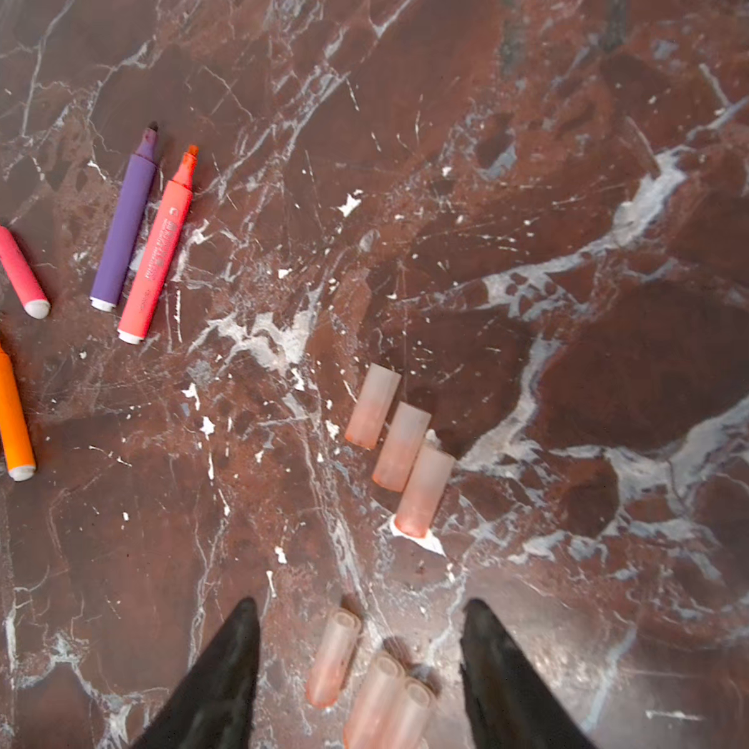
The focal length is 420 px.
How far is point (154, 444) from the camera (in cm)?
26.3
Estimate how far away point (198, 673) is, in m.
0.07
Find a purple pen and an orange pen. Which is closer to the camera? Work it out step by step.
Purple pen: at (140, 173), depth ≈ 28.0 cm
Orange pen: at (11, 422), depth ≈ 31.0 cm
Comparison: 28.0 < 31.0
Closer: purple pen
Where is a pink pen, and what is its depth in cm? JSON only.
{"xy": [36, 305], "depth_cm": 31.3}
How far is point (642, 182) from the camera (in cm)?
16.9
